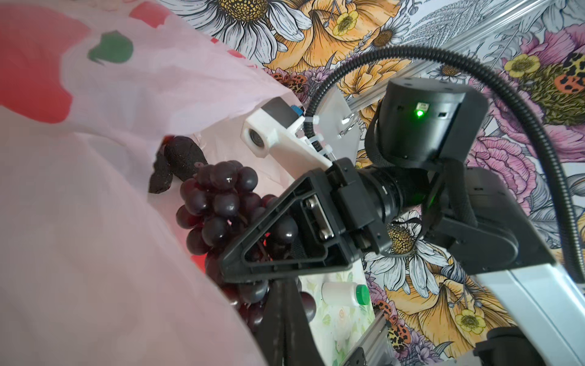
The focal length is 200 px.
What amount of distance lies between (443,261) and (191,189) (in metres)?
0.789

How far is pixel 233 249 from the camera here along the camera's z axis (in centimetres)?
12.8

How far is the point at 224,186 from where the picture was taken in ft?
0.473

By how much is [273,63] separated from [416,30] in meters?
0.411

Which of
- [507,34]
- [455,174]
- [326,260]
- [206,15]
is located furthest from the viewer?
[507,34]

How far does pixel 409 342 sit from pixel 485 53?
0.881m

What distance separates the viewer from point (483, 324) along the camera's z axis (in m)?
0.577

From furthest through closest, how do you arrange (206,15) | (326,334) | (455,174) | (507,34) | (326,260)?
(507,34) → (326,334) → (206,15) → (455,174) → (326,260)

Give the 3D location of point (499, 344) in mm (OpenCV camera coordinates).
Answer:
(260, 191, 249)

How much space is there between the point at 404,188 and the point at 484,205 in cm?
5.9

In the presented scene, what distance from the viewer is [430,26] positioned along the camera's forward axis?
0.574 metres

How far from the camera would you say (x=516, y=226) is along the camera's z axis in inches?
6.30

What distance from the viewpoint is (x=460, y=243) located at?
16.7 centimetres

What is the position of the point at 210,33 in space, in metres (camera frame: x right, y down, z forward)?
(-0.171, -0.303, 0.465)

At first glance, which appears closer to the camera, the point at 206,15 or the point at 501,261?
the point at 501,261

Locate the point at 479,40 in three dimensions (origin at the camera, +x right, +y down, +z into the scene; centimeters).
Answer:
(58.4, -38.0, 61.5)

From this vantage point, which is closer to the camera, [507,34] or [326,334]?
[326,334]

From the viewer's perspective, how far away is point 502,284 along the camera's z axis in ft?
0.573

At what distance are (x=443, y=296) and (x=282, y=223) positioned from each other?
0.768m

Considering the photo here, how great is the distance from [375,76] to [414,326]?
0.808m

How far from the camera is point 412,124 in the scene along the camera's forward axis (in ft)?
0.508

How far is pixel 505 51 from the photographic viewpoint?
579 mm
